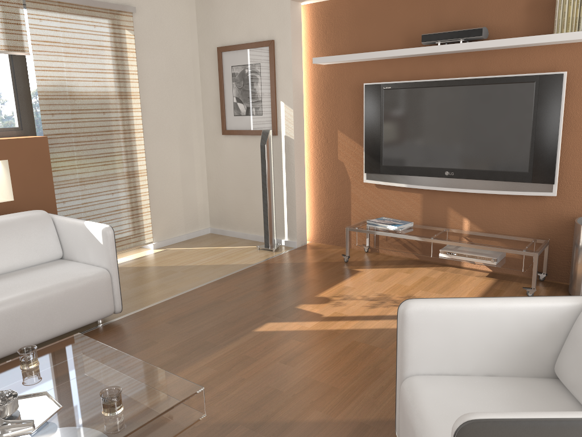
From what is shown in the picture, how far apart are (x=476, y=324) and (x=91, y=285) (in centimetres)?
234

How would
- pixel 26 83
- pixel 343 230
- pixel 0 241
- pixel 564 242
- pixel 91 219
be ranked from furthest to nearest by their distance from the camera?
pixel 343 230 > pixel 91 219 > pixel 26 83 > pixel 564 242 > pixel 0 241

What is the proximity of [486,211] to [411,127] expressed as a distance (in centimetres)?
92

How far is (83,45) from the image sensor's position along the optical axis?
169 inches

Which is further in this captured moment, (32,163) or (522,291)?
(32,163)

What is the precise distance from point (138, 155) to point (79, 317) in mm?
2126

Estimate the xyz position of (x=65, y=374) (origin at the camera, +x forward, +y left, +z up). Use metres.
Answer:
(2.13, 0.95, -0.66)

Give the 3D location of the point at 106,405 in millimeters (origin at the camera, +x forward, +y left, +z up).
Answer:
(1816, 664, -673)

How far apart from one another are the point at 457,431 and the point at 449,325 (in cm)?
72

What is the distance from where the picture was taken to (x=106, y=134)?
15.0ft

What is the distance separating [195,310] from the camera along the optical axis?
11.6 ft

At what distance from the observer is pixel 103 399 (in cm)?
181

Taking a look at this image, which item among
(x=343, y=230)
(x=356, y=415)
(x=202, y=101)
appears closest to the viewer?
(x=356, y=415)

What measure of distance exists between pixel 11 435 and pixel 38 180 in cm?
275

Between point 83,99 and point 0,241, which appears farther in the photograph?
point 83,99

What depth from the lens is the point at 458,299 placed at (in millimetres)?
1864

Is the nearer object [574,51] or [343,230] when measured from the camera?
[574,51]

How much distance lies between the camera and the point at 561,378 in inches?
70.6

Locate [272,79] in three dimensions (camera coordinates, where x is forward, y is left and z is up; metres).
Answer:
(4.80, 0.18, 1.32)

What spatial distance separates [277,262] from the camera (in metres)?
4.59

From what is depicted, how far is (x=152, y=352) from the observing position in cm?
294

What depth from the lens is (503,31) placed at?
148 inches

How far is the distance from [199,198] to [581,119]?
370 cm
